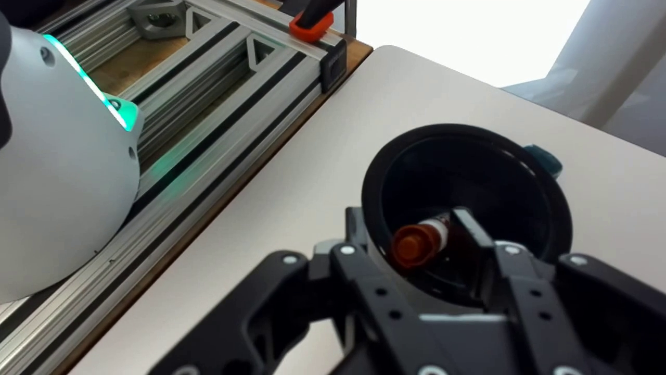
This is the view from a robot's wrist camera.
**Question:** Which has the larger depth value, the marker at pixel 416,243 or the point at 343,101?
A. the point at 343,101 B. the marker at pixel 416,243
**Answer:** A

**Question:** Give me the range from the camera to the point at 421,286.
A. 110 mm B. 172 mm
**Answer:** B

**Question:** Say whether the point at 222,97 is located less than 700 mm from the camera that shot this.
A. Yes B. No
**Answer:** A

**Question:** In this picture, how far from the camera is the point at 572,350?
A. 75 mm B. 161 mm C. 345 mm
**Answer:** A

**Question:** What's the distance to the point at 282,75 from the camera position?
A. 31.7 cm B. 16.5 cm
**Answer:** A

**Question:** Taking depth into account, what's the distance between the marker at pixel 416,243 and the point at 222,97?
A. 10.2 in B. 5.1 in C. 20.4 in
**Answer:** A

